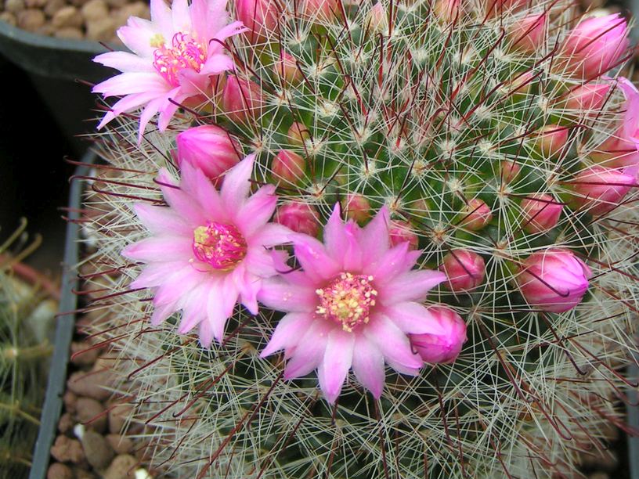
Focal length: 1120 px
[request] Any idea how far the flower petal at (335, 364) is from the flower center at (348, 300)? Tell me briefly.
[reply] Somewhere around 7 mm.
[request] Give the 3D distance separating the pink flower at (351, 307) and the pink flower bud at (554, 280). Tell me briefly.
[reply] They're about 23 mm apart.
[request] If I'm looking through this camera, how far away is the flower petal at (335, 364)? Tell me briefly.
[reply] Roughly 112 mm from the viewpoint.
